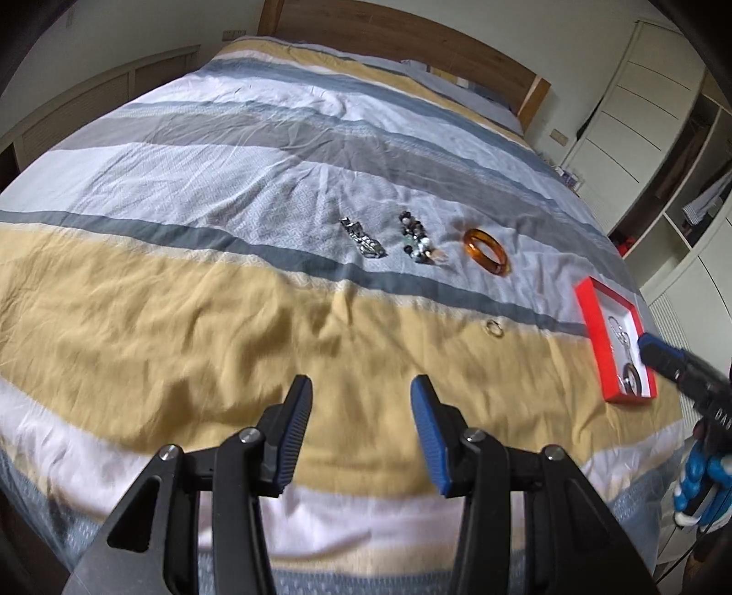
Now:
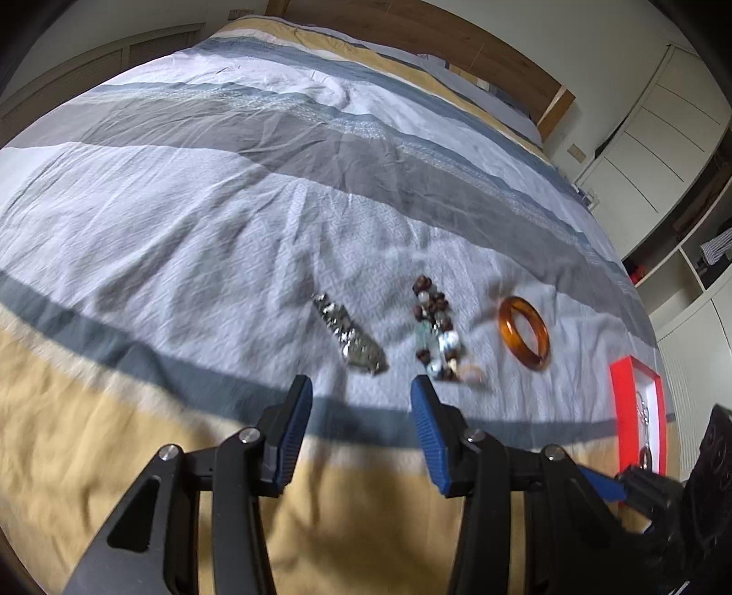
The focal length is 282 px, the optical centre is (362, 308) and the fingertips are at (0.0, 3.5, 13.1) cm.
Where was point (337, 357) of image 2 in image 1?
[356, 249]
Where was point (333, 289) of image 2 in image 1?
[351, 216]
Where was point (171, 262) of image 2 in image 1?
[254, 202]
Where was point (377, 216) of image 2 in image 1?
[374, 183]
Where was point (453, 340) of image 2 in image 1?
[427, 241]
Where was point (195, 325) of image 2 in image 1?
[274, 230]
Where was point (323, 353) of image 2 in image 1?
[348, 246]
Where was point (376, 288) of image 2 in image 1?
[376, 216]
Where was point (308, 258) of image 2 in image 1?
[335, 201]
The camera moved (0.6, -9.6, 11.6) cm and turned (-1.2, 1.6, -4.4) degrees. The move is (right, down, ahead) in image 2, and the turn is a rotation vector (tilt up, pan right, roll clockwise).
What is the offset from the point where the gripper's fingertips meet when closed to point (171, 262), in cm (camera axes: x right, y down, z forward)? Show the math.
Match in image 1: (254, 202)
Lens distortion: too large to triangulate
Estimated depth ≈ 14.3 cm
Right of the camera ≈ -11.8 cm
Down from the camera ≈ -2.8 cm
Offset = (right, down, depth) - fingertips = (-11.8, -2.8, 14.3) - (0.0, 3.5, 13.1) = (-11.8, -6.3, 1.2) cm
Between the fingers? no
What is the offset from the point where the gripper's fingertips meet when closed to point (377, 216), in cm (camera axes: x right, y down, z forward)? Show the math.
Match in image 1: (374, 183)
Lens distortion: too large to triangulate
Estimated depth ≈ 23.7 cm
Right of the camera ≈ 1.3 cm
Down from the camera ≈ -8.0 cm
Offset = (right, down, depth) - fingertips = (1.3, -8.0, 23.7) - (0.0, 3.5, 13.1) = (1.3, -11.5, 10.6) cm
Between the fingers? no
